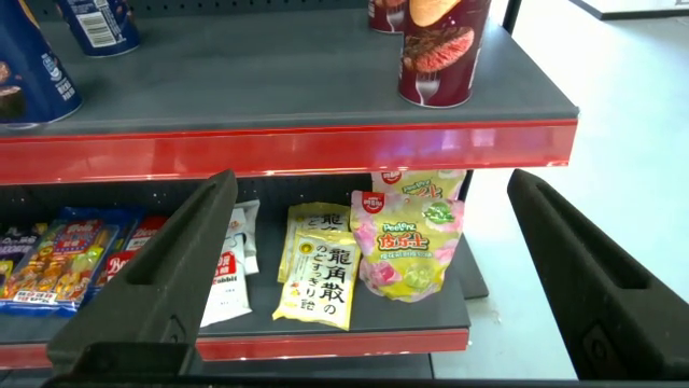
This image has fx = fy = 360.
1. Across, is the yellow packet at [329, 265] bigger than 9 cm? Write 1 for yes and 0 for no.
1
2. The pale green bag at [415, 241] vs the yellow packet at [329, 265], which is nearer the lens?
the pale green bag
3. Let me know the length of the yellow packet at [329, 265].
17.3 cm
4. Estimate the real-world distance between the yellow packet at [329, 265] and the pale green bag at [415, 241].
18.0 cm
